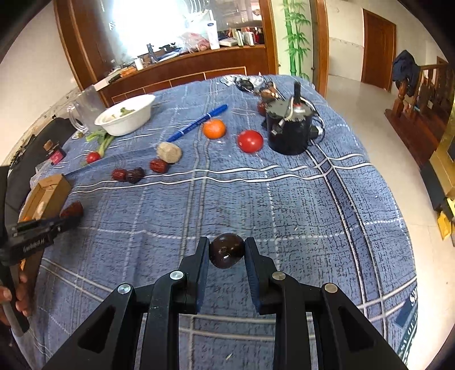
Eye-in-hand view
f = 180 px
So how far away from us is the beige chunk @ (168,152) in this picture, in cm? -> 22.0 cm
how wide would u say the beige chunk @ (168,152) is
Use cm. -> 2.6 cm
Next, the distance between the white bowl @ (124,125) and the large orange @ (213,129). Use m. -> 0.206 m
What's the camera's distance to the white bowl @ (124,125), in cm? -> 29.7 cm
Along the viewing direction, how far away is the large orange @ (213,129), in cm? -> 24.1 cm
